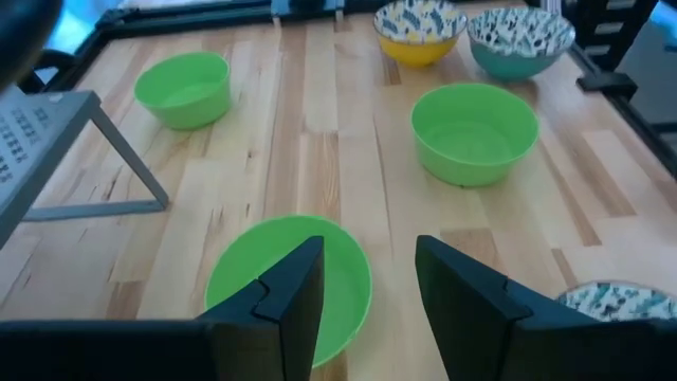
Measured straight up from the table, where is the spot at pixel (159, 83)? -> About 1.1 in.
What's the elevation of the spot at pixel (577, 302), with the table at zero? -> About 1.9 in.
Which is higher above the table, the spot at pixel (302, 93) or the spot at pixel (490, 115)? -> The spot at pixel (490, 115).
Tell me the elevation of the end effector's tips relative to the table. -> About 6.8 in.
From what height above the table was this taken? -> About 10.7 in.
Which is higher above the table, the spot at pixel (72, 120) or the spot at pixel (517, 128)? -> The spot at pixel (72, 120).
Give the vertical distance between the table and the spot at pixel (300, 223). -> About 1.5 in.
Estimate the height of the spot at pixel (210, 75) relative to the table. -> About 0.8 in.
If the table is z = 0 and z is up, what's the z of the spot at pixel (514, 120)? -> About 1.1 in.
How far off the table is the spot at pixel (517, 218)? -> About 0.0 in.
